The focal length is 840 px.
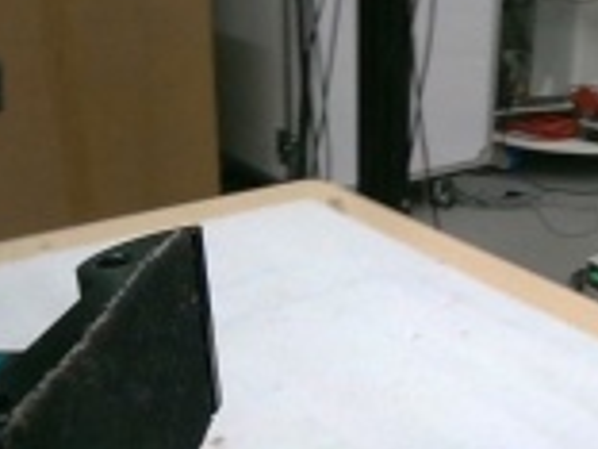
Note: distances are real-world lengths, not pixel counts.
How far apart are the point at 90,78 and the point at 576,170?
5.828 ft

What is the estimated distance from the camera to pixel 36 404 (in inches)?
2.68

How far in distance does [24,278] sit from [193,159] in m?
1.607

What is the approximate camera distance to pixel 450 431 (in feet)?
1.431

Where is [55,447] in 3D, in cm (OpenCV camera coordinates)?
(-1.9, 1.8, 7.1)

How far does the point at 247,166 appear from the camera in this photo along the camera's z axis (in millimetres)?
2655

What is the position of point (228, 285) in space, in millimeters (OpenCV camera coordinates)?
(-48, 45, 623)

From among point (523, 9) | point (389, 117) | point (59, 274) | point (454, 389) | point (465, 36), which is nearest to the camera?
point (454, 389)

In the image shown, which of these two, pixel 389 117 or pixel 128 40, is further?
pixel 128 40

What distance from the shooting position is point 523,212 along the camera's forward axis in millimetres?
2574

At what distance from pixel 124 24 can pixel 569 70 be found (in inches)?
69.01

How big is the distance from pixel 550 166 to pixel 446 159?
558mm

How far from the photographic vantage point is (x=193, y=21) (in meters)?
2.145

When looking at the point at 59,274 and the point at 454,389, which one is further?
the point at 59,274

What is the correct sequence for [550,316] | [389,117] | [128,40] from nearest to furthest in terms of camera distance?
[550,316], [389,117], [128,40]

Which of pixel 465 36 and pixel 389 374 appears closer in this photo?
pixel 389 374

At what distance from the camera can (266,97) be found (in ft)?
8.162

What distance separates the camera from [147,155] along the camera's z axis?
2176 mm

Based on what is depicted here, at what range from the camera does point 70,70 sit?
6.643ft

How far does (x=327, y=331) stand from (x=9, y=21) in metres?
1.596

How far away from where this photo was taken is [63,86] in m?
2.026

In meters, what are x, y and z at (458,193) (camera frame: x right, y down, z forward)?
(0.539, -0.103, 2.773)
